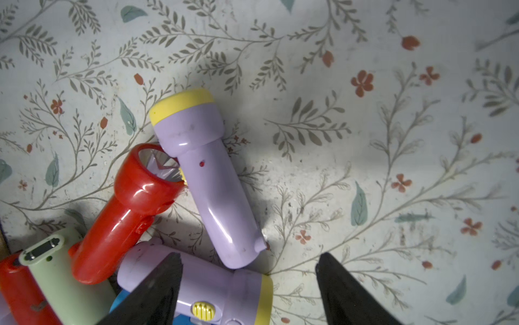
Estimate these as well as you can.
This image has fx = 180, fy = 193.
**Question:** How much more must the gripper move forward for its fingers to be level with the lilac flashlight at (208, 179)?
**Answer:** 1.6 in

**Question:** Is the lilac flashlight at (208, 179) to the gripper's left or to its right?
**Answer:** Left

